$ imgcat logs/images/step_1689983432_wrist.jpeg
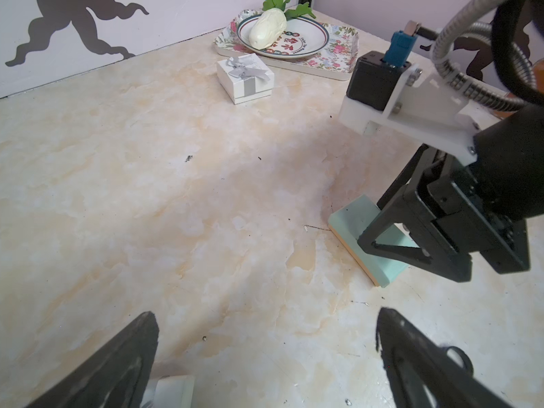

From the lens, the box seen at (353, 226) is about 24.2 cm away.
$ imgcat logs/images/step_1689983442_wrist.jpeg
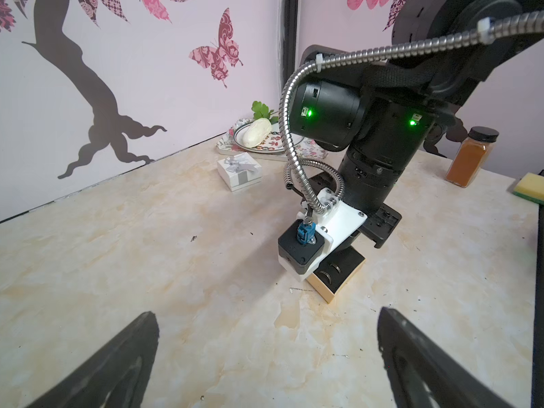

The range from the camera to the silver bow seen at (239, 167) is 47.3 cm.
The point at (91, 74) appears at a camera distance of 43.8 cm.
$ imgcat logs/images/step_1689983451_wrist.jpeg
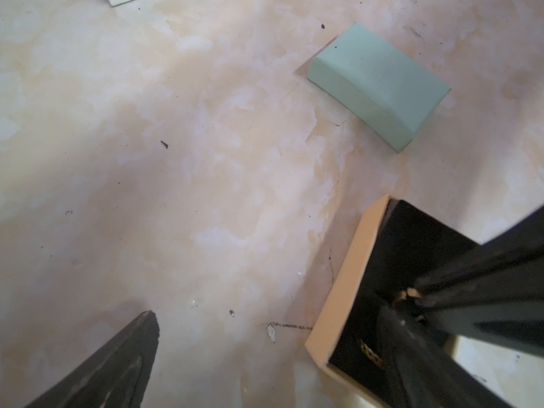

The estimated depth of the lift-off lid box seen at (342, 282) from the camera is 11.6 cm.
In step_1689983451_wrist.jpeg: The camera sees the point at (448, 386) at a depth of 6.3 cm.
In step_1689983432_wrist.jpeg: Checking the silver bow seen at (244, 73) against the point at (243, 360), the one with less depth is the point at (243, 360).
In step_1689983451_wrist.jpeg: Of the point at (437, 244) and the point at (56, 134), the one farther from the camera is the point at (56, 134).
